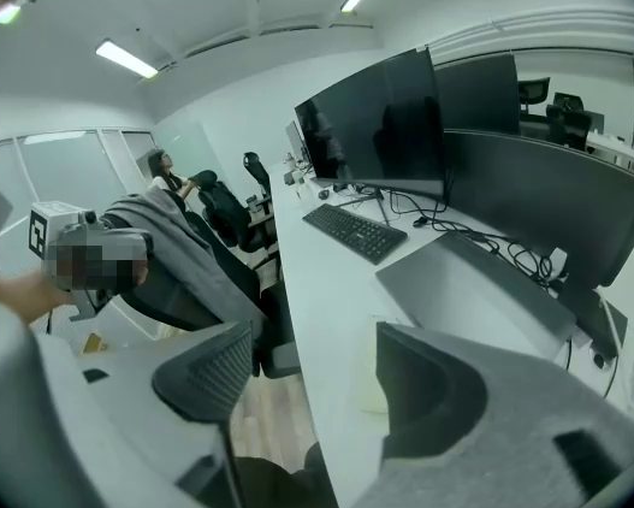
So how far away from us is the spot at pixel 406,80 in this picture (cm)?
Answer:
27.9
What's the depth of the spot at pixel 179,305 in this frame (cm)?
Answer:
44.5
How far into the scene is the spot at pixel 462,277, counting from the camera (cm)?
Answer:
31.9
Is the gap between the camera and the spot at pixel 230,92 smaller than 200 centimetres?
Answer:
Nope.
How much distance separates the camera from the spot at pixel 387,246 (cm)?
Answer:
47.9
Checking: how far is the spot at pixel 428,149 from my camera right now (cm)?
Answer:
35.7
Distance of the spot at pixel 385,241 from camera < 90 centimetres?
Answer:
Yep.
